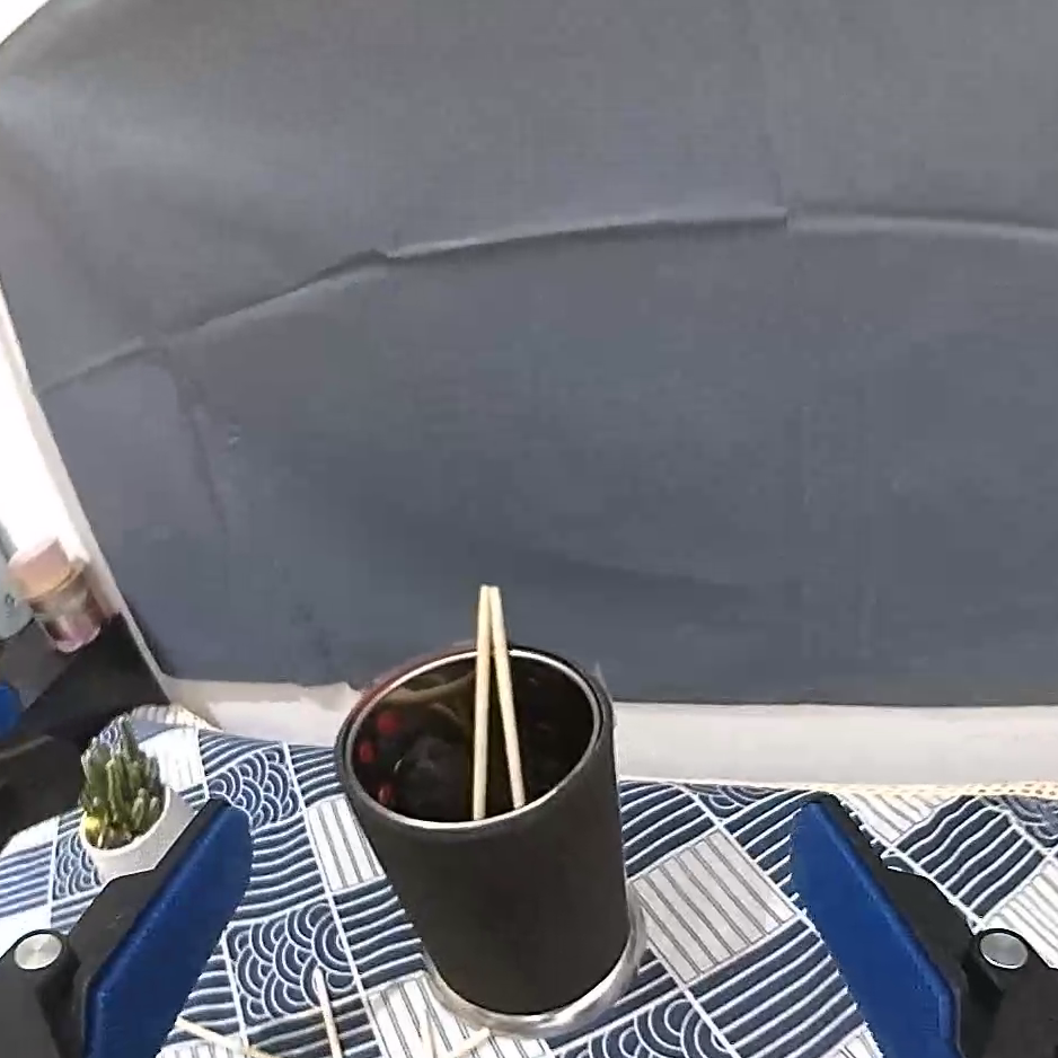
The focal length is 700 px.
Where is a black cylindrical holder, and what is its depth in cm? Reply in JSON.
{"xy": [516, 899], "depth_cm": 24.0}
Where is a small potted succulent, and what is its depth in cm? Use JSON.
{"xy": [133, 818], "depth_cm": 35.4}
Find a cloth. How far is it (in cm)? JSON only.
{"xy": [735, 1016], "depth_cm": 28.2}
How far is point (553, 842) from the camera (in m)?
0.23
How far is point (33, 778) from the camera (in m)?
0.13
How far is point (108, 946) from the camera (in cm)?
6.9
